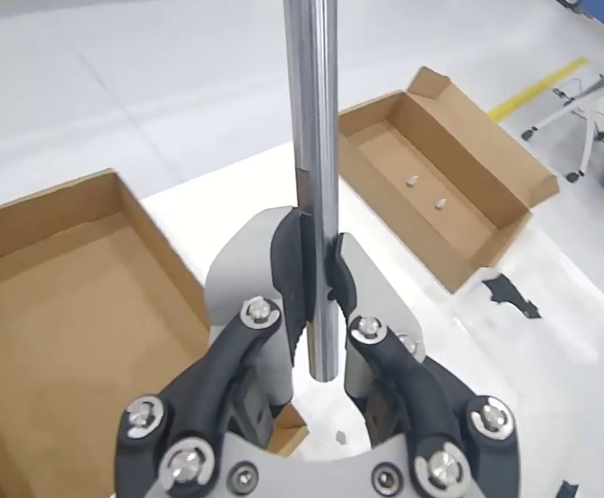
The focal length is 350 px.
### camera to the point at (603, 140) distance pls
285 centimetres

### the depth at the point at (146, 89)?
135 centimetres

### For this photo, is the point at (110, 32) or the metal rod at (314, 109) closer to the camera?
the metal rod at (314, 109)

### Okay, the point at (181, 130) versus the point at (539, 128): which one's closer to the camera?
the point at (181, 130)

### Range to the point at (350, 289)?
10 centimetres

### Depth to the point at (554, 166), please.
234 centimetres

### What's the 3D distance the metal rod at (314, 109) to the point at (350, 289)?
6 centimetres

